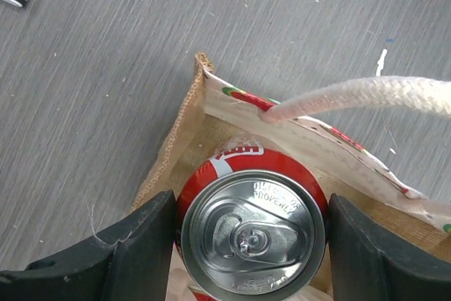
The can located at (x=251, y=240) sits 12.6 cm from the camera.
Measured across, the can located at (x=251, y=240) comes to 5.9 cm.
